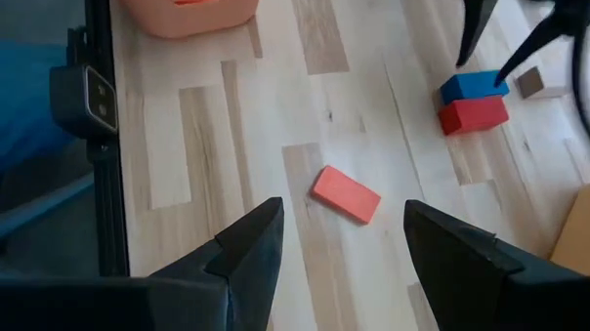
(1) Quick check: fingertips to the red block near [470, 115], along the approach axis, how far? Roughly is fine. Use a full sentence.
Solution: Only counting the approach direction, the red block near [470, 115] is forward of the fingertip plane by 221 millimetres.
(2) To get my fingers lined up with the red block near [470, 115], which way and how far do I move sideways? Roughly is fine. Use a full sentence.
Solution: Compared with the fingertips, the red block near [470, 115] sits off to the side by 146 millimetres right.
